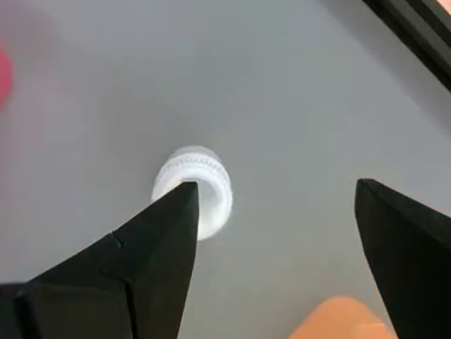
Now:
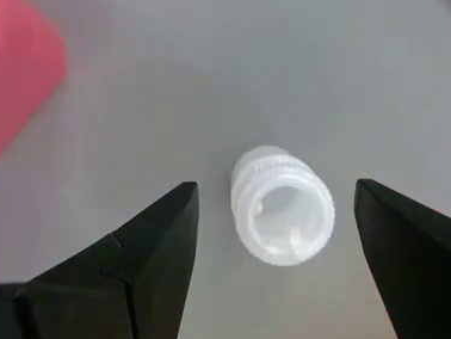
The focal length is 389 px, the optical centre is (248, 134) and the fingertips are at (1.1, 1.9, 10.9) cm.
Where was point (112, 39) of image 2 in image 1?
[52, 56]
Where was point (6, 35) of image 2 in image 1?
out of view
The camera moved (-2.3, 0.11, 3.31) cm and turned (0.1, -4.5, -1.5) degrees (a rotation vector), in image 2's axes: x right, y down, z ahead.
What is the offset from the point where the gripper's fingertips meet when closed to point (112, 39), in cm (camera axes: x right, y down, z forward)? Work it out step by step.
Match in image 1: (52, 56)
Lens distortion: small, but the point shifts too little to triangulate reliably
Depth ≈ 17.1 cm
Right of the camera = (x - centre x) · depth / focal length = (112 - 248) · 17.1 / 389 = -6.0 cm
Down from the camera = (y - centre y) · depth / focal length = (39 - 134) · 17.1 / 389 = -4.2 cm
From the fingertips = (right, down, depth) - fingertips = (-6.0, -4.2, 17.1) - (1.1, 1.9, 10.9) = (-7.1, -6.1, 6.2) cm
Would the fingertips close on that exact spot? no
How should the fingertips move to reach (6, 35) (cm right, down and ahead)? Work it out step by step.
Match in image 1: out of view, so can't triangulate
Depth ≈ 10.7 cm
Right of the camera = (x - centre x) · depth / focal length = (6 - 248) · 10.7 / 389 = -6.7 cm
Down from the camera = (y - centre y) · depth / focal length = (35 - 134) · 10.7 / 389 = -2.7 cm
From the fingertips = (right, down, depth) - fingertips = (-6.7, -2.7, 10.7) - (1.1, 1.9, 10.9) = (-7.8, -4.6, -0.2) cm
Would the fingertips close on that exact spot? no
